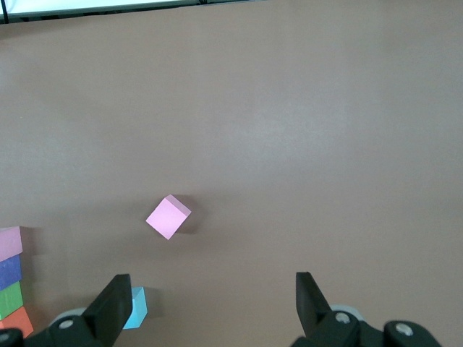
If the picture were mirrored top-to-bottom, would the pink block at column 171, row 212 then sit nearer the bottom edge than the light blue block at column 139, row 300? Yes.
After mirroring the image left-to-right, would the orange block at column 18, row 319 sit to the right or left of the pink block at column 171, row 212? Right.
Would the orange block at column 18, row 319 get closer to the centre if the camera's view shifted left? Yes.
If you swept your gaze across the photo from one side edge to the other, which edge, left or right, should you start from to reach the light blue block at column 139, row 300 as early as possible? Left.
